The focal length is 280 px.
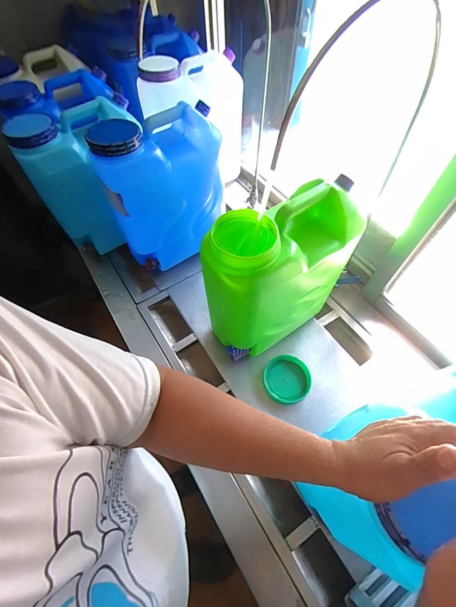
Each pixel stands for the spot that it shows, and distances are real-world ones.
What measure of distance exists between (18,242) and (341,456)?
1887mm

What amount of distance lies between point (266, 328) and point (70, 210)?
0.70 metres

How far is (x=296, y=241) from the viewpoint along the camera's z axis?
0.53 meters

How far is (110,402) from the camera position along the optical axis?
0.26 m

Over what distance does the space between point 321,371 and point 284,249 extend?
0.43 metres

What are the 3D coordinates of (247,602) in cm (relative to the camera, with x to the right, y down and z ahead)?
(6.6, 102.2, 97.0)

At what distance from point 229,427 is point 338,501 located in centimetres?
39.6

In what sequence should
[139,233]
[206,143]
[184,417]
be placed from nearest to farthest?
[184,417], [206,143], [139,233]

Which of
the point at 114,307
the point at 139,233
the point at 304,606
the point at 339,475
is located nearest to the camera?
the point at 339,475

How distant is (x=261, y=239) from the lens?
67.3 centimetres

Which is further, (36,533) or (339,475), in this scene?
(339,475)

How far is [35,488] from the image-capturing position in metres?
0.18

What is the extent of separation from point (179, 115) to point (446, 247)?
31.45 inches

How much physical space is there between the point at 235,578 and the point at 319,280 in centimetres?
114.5

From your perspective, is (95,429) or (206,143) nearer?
(95,429)

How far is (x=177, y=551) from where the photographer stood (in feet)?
1.09

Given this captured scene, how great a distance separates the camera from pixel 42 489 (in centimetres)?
18.6

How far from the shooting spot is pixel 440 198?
559 millimetres

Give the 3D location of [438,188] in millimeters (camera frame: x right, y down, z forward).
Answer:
(414, -227, 558)

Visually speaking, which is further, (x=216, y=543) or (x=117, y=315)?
(x=216, y=543)

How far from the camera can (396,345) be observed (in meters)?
0.79

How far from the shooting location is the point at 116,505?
28.0cm

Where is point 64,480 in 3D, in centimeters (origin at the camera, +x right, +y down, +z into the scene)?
(-11.7, 12.7, 20.3)
